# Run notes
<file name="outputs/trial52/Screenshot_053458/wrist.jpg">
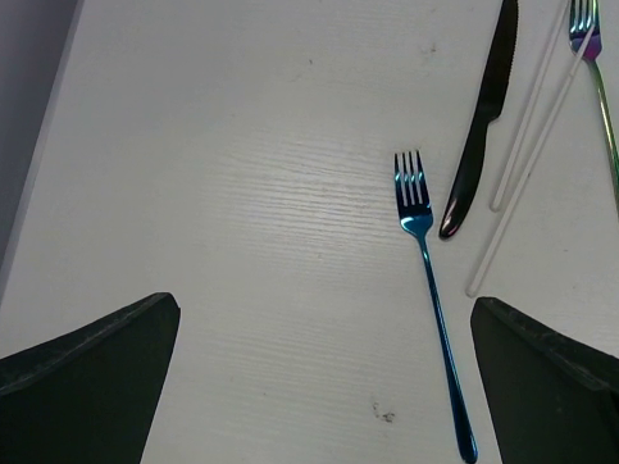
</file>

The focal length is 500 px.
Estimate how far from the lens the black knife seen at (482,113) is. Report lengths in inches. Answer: About 14.4 inches from the camera.
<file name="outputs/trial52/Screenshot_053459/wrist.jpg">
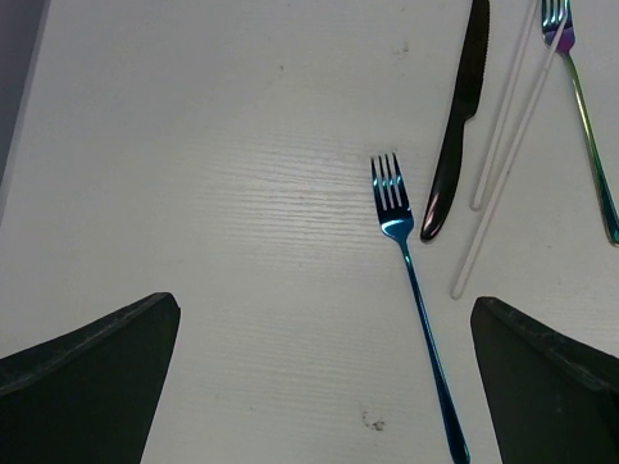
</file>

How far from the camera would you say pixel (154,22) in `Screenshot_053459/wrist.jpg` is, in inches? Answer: 16.0 inches.
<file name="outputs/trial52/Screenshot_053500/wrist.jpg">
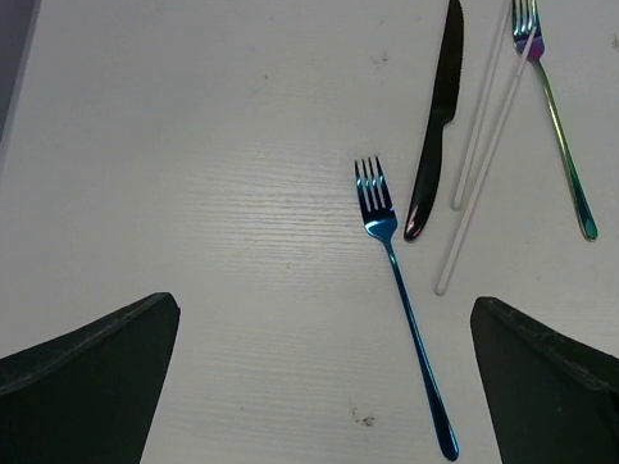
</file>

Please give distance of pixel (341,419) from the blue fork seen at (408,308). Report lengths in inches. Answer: About 3.5 inches.
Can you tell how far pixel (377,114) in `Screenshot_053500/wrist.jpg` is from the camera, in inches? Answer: That's 15.2 inches.
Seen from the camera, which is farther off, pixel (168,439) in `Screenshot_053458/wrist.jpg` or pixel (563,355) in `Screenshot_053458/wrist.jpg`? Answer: Pixel (168,439) in `Screenshot_053458/wrist.jpg`.
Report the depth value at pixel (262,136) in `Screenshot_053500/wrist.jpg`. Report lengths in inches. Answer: Depth: 15.2 inches.
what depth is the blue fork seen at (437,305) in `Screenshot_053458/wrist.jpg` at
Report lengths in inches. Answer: Estimated at 13.3 inches.
